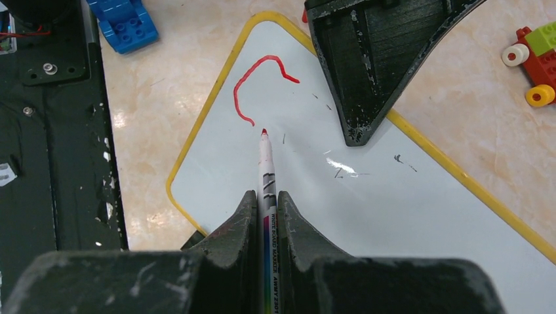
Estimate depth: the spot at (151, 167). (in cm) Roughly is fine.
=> 32
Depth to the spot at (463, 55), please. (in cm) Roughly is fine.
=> 39
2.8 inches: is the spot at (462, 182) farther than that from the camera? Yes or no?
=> yes
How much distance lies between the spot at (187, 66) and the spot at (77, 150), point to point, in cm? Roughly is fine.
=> 16
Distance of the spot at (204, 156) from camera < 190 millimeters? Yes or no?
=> no
